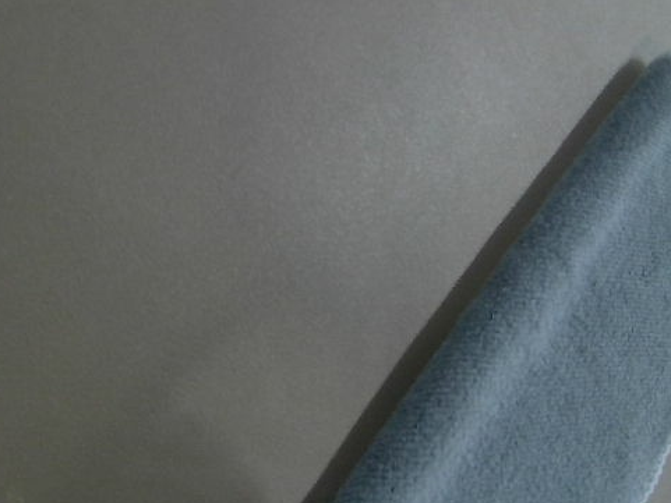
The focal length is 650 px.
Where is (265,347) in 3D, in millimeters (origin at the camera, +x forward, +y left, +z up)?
(166, 18, -25)

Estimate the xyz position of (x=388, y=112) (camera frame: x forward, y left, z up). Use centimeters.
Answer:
(18.5, -1.5, 4.0)

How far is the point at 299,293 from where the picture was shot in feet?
0.562

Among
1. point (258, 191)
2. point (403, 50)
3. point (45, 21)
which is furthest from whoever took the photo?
point (403, 50)

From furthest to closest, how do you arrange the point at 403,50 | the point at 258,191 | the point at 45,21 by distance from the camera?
the point at 403,50 > the point at 258,191 > the point at 45,21

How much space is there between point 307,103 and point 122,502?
107 millimetres

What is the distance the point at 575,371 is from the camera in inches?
8.49

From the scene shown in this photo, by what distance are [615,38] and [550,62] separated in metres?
0.038

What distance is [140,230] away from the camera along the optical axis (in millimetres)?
150

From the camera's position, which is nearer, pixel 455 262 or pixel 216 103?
pixel 216 103

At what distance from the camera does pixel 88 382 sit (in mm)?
145

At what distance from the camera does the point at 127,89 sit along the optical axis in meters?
0.148

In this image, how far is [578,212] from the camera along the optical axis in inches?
8.38

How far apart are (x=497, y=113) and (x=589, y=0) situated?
2.47 inches

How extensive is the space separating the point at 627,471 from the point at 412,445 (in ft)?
0.345

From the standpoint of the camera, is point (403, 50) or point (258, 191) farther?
point (403, 50)

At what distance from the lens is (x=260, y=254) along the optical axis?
0.542 ft

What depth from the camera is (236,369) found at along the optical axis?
162mm

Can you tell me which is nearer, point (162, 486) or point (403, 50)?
point (162, 486)

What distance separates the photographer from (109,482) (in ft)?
0.482

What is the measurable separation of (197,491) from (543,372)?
0.374ft

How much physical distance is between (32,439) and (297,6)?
121 millimetres

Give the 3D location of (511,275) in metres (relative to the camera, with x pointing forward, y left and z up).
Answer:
(0.200, -0.055, -0.007)
